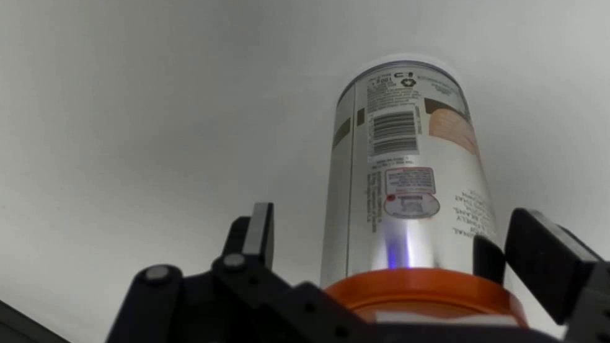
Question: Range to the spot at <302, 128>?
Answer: 26.3 centimeters

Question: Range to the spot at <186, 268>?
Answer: 41.0 centimeters

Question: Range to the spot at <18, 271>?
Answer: 46.1 centimeters

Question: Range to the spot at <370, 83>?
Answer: 22.1 centimeters

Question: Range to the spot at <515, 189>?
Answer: 28.1 centimeters

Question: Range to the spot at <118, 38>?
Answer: 23.0 centimeters

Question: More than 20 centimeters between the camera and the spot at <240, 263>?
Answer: No

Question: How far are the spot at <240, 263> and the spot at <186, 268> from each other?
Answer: 32.0 centimeters

